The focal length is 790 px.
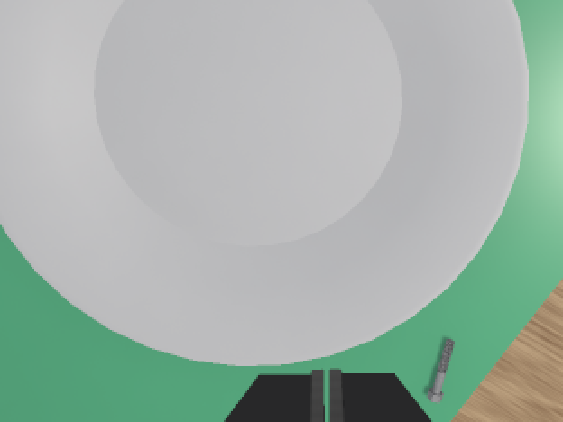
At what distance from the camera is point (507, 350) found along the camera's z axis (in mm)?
359

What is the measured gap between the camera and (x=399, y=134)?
325 mm

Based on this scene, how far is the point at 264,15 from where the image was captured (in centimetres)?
31.4

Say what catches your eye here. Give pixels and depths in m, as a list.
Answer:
- plate [244, 83]: 0.324 m
- bolt [441, 372]: 0.358 m

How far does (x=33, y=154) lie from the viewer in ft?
1.081

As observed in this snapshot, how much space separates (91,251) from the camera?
1.118 feet
